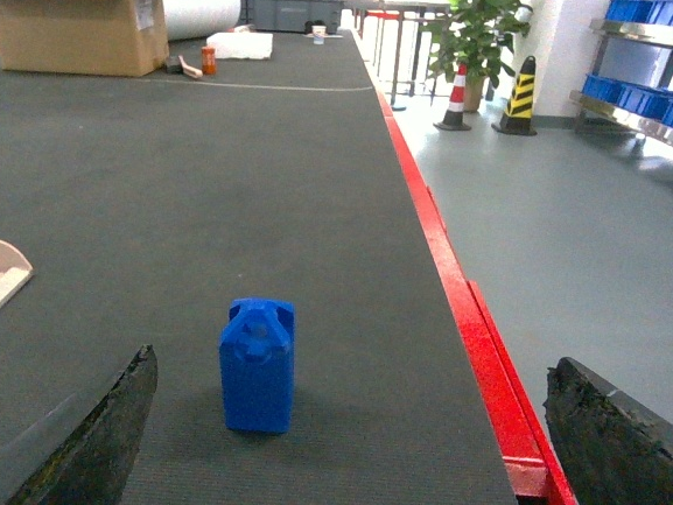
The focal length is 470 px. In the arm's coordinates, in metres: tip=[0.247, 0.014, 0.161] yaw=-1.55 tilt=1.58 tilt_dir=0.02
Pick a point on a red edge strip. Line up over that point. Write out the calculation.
Red edge strip: at (475, 331)
Where the gripper would land: below the picture
Offset right in the picture ≈ 0.150 m
Offset up in the picture ≈ 0.266 m
Picture right, in the arm's axes = (cos(yaw), sin(yaw)) = (cos(-1.55), sin(-1.55)) = (0.021, -1.000)
Picture up, in the arm's axes = (-sin(yaw), cos(yaw)) = (1.000, 0.021)
Move = offset right · picture right + offset up · picture up = 0.150 · (0.021, -1.000) + 0.266 · (1.000, 0.021) = (0.269, -0.144) m
New position = tip + move = (0.247, 0.014) + (0.269, -0.144) = (0.516, -0.130) m
Length of the move = √(0.269² + (-0.144)²) = 0.305 m
Already lined up (within 0.02 m)? 0.305 ≥ 0.02, so no
